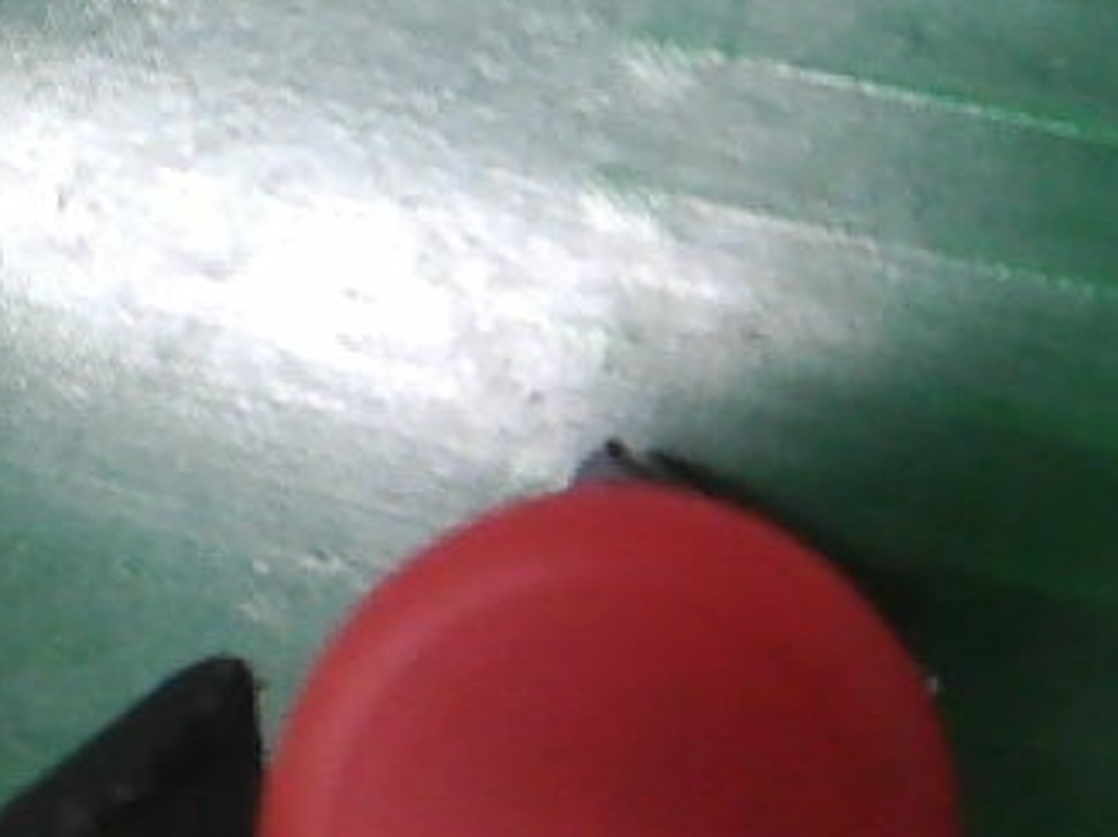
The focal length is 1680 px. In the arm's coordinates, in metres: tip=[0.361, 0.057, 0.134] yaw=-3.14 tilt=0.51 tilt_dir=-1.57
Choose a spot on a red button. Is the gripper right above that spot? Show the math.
Red button: pixel (613, 818)
Going straight down, the gripper lands at: (831, 782)
Gap right in the image ≈ -0.011 m
Gap up in the image ≈ 0.002 m
Image right, in the arm's axes = (cos(yaw), sin(yaw)) = (cos(-3.14), sin(-3.14)) = (-1.000, -0.002)
Image up, in the arm's axes = (-sin(yaw), cos(yaw)) = (0.002, -1.000)
Move = gap right × image right + gap up × image up = -0.011 × (-1.000, -0.002) + 0.002 × (0.002, -1.000) = (0.011, -0.002) m
New position = tip + move = (0.361, 0.057) + (0.011, -0.002) = (0.372, 0.055) m
Length of the move = √(0.011² + (-0.002)²) = 0.011 m
Lined up (within 0.02 m)? 0.011 < 0.02, so yes
